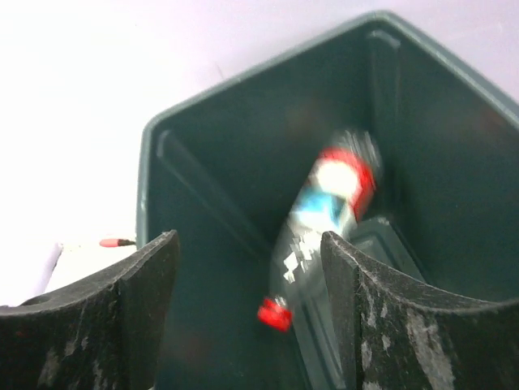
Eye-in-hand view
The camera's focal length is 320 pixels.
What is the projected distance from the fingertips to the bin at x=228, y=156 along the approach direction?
7.9 in.
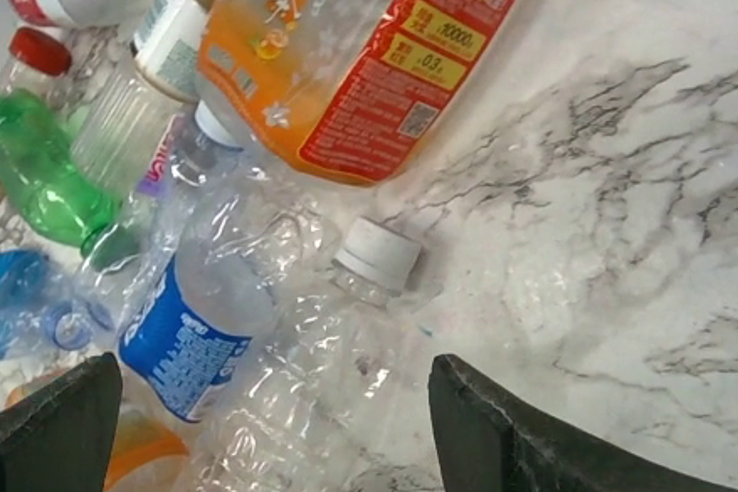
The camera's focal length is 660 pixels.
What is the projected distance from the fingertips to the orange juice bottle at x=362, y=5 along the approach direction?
5.3 in.
